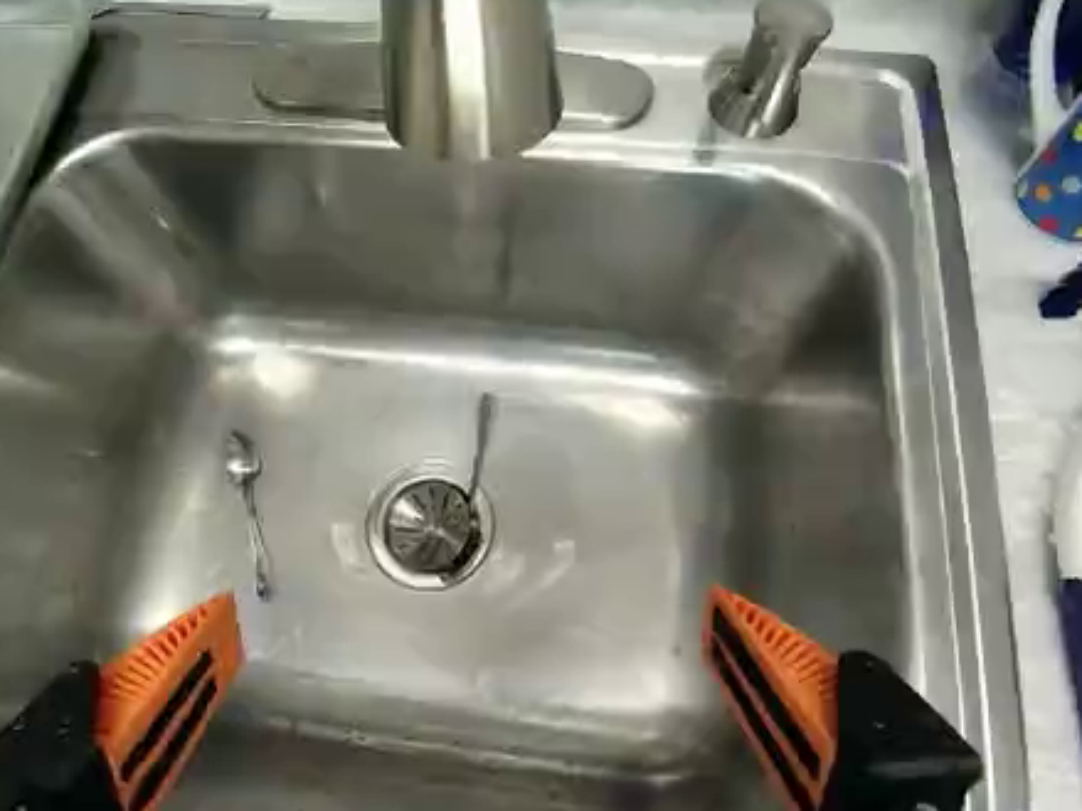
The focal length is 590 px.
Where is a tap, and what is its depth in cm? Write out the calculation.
Position in the image: (469, 28)
Endpoints: (383, 7), (548, 7)
Size in the image = 548 - 383 = 165 px
Actual size ~ 4.5 cm
Distance from the camera = focal length * actual size / size in the image = 590 * 4.5 / 165 = 16.1 cm
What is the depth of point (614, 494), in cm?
50.1
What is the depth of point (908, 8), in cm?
36.9
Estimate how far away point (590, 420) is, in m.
0.52
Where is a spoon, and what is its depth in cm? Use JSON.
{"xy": [242, 464], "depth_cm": 53.2}
